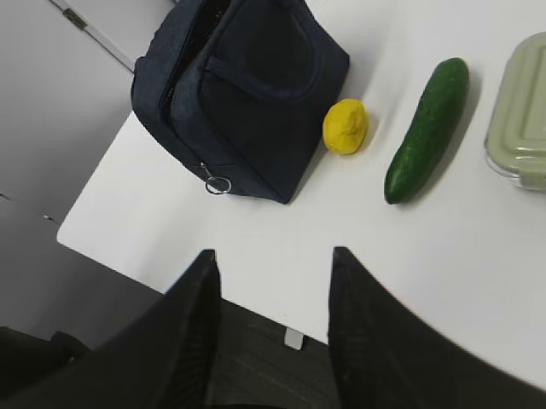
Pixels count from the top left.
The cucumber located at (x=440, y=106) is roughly 4.0 centimetres across.
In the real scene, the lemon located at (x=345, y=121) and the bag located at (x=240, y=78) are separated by 13.0 centimetres, point to point.
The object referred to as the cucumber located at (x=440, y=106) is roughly 16.1 centimetres long.
